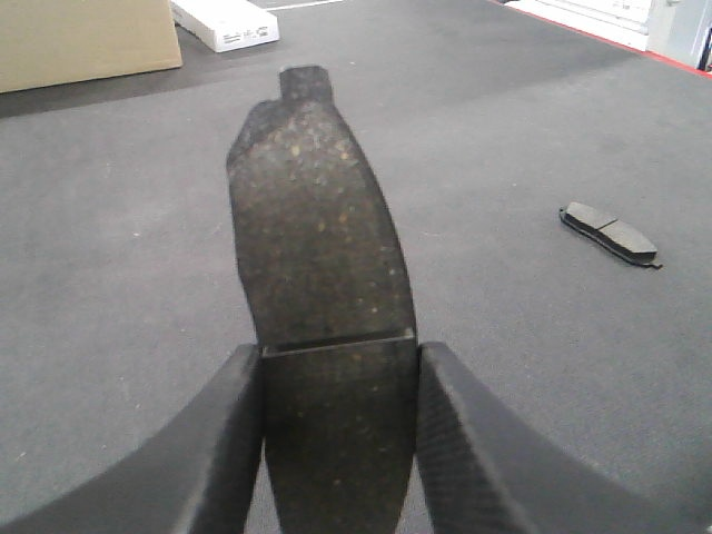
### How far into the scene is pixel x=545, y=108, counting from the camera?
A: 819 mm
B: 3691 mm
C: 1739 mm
A

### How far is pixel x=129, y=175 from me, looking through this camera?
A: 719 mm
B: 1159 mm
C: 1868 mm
A

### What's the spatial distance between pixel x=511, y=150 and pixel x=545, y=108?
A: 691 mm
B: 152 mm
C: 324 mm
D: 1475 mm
B

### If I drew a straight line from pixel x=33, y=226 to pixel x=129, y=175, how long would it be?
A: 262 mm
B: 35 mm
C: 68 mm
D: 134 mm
D

